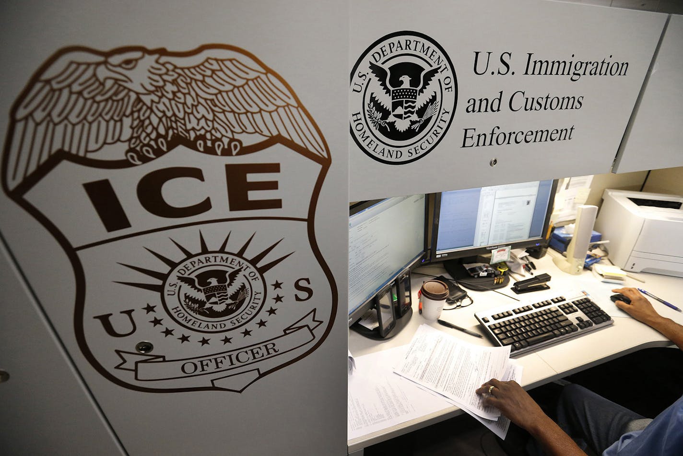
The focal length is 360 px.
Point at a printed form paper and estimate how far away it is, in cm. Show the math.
Position in the image: (453, 367)
Opposite edges: (408, 349), (499, 378)
Apparent size = sqrt((499 - 408)^2 + (378 - 349)^2) = 96 px
Physical size: about 23.2 cm
Depth = focal length * physical size / apparent size = 360 * 23.2 / 96 = 87.0 cm
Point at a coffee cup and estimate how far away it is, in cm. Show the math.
Position in the image: (433, 299)
Opposite edges: (429, 320), (436, 280)
Apparent size = sqrt((436 - 429)^2 + (320 - 280)^2) = 41 px
Physical size: about 11.1 cm
Depth = focal length * physical size / apparent size = 360 * 11.1 / 41 = 97.5 cm
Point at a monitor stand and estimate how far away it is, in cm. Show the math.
Position in the image: (468, 278)
Opposite edges: (443, 264), (506, 286)
Apparent size = sqrt((506 - 443)^2 + (286 - 264)^2) = 67 px
Physical size: about 21.6 cm
Depth = focal length * physical size / apparent size = 360 * 21.6 / 67 = 116.1 cm
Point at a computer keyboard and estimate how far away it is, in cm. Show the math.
Position in the image: (543, 321)
Opposite edges: (486, 330), (606, 313)
Apparent size = sqrt((606 - 486)^2 + (330 - 313)^2) = 121 px
Physical size: about 33.1 cm
Depth = focal length * physical size / apparent size = 360 * 33.1 / 121 = 98.5 cm
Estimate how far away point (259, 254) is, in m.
0.562
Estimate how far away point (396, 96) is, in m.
0.650
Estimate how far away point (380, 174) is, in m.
0.695
